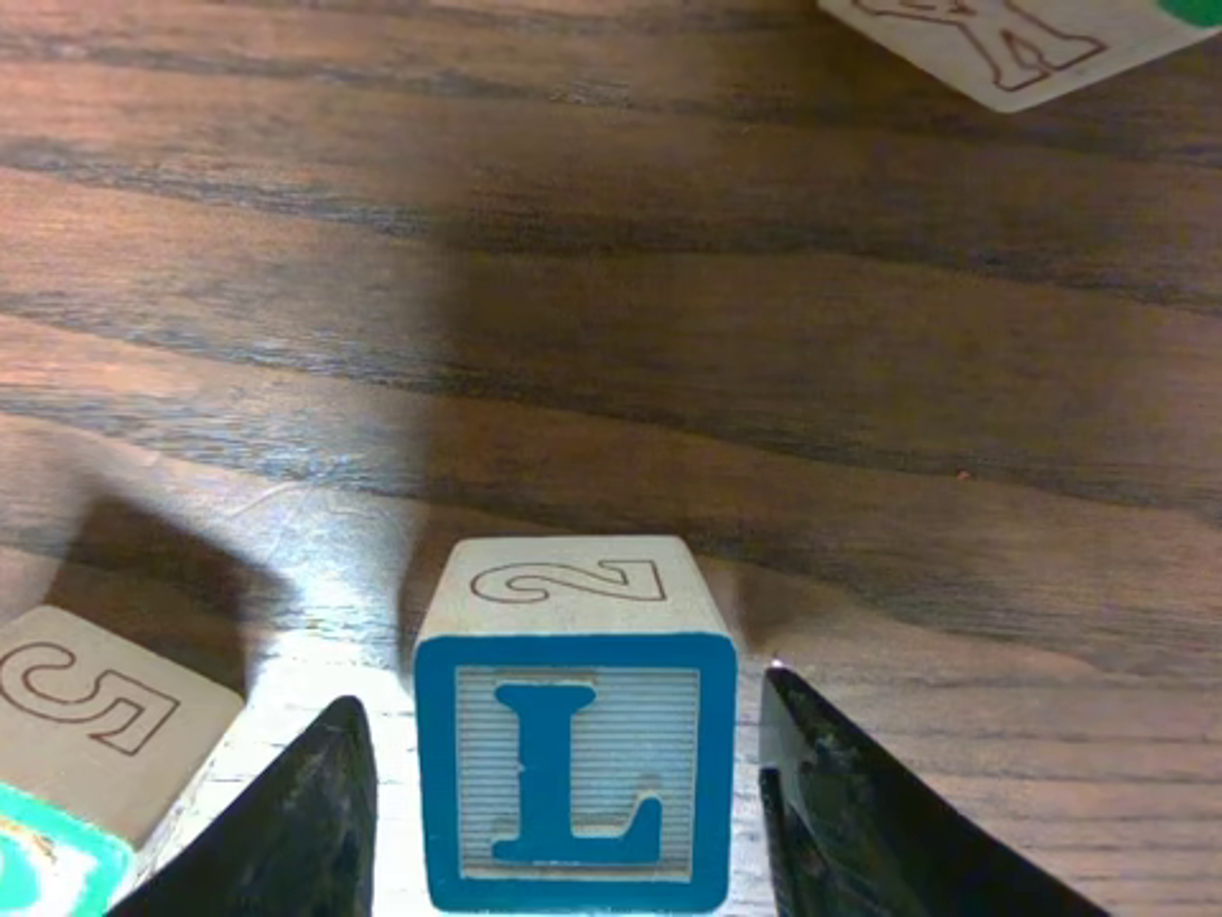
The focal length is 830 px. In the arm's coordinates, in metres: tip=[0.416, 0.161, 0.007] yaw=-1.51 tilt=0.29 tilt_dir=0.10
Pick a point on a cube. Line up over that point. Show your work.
Cube: pixel (576, 650)
Going straight down, the gripper lands at: (539, 758)
Error right in the image: about 0.003 m
Error up in the image: about 0.019 m
Image right, in the arm's axes = (cos(yaw), sin(yaw)) = (cos(-1.51), sin(-1.51)) = (0.061, -0.998)
Image up, in the arm's axes = (-sin(yaw), cos(yaw)) = (0.998, 0.061)
Move = error right * image right + error up * image up = 0.003 * (0.061, -0.998) + 0.019 * (0.998, 0.061) = (0.019, -0.002) m
Goal = tip + move = (0.416, 0.161) + (0.019, -0.002) = (0.435, 0.159) m
Length of the move = sqrt(0.019^2 + (-0.002)^2) = 0.019 m
Already lined up (within 0.02 m)? 0.019 < 0.02, so yes
